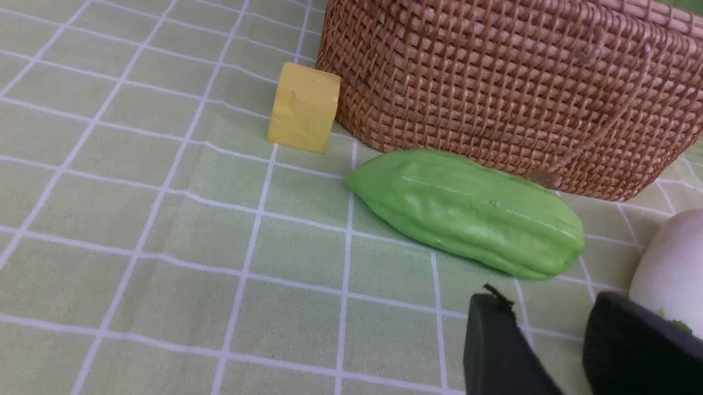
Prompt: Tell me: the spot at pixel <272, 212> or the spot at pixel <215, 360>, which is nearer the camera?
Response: The spot at pixel <215, 360> sits closer.

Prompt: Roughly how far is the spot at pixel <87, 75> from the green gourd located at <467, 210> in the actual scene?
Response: Just about 223 millimeters.

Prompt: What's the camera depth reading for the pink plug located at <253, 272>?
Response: No pink plug in view, so I can't say.

